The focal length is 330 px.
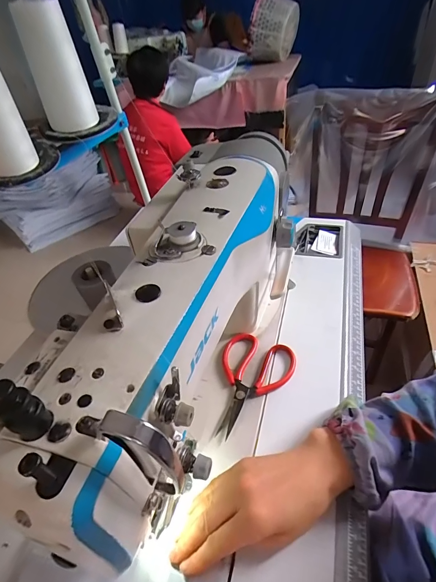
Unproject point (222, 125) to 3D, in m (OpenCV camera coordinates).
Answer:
(0.029, -1.097, 2.168)

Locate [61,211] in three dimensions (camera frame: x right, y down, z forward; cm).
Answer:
(-99.6, -50.6, 208.6)

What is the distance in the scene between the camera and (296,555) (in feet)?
1.01

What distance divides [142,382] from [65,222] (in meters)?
2.20

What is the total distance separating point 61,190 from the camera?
6.628 ft

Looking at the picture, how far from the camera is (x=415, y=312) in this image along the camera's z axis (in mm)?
945

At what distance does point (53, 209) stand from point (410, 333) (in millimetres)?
2038

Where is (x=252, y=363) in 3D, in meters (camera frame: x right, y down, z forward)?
(0.051, 0.105, 0.474)

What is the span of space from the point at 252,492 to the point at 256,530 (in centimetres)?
2.8

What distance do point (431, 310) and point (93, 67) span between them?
104.9 centimetres

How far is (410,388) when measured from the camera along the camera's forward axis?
371mm

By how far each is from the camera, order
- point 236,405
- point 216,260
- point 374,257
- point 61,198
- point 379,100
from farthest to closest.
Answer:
point 61,198
point 374,257
point 379,100
point 236,405
point 216,260

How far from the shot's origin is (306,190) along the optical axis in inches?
72.83

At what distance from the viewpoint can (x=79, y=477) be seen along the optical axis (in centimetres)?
16.9

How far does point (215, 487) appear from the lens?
34.0 cm

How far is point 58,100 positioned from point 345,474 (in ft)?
2.06

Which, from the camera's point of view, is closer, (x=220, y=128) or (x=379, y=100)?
(x=379, y=100)

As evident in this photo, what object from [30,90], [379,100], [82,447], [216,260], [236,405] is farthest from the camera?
[379,100]

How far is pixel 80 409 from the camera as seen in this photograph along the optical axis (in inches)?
7.53

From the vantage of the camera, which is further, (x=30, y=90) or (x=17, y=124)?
(x=30, y=90)

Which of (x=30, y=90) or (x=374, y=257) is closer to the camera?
(x=30, y=90)

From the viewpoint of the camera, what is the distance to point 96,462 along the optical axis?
0.17 metres

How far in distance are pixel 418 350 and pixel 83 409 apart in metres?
1.17
